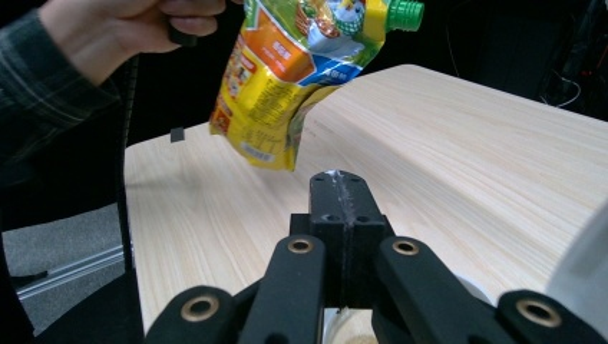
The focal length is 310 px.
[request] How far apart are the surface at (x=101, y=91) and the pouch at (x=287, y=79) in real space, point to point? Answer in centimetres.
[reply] The straight-line distance between the surface at (x=101, y=91) and the pouch at (x=287, y=79) is 18.5 centimeters.
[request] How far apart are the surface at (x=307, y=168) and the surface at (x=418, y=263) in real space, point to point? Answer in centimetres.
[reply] The straight-line distance between the surface at (x=307, y=168) and the surface at (x=418, y=263) is 33.3 centimeters.
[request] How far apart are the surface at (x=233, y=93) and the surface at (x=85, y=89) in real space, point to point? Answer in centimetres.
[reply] The straight-line distance between the surface at (x=233, y=93) and the surface at (x=85, y=89) is 13.7 centimeters.
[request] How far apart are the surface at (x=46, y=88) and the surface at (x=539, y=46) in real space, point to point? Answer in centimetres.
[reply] The straight-line distance between the surface at (x=46, y=88) and the surface at (x=539, y=46) is 147.3 centimeters.
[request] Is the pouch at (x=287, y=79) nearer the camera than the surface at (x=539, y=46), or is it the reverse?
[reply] In the comparison between the pouch at (x=287, y=79) and the surface at (x=539, y=46), the closer to the camera is the pouch at (x=287, y=79).
